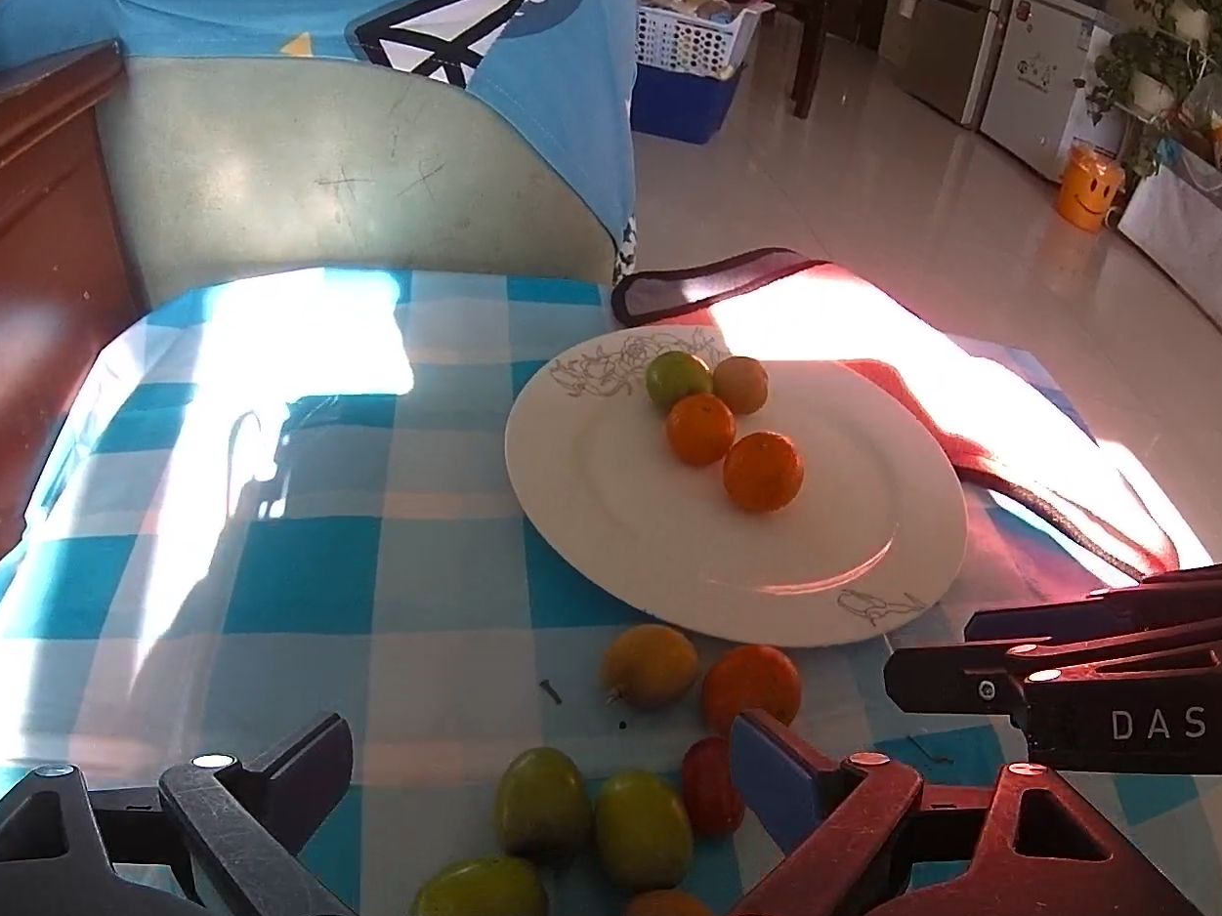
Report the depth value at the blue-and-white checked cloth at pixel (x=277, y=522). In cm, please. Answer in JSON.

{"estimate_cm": 28}

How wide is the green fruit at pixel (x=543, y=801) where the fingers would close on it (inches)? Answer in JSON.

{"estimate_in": 1}

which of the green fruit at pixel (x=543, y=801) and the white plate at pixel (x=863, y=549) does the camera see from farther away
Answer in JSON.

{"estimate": "white plate"}

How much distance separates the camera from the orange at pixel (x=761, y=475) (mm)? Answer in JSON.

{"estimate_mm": 280}

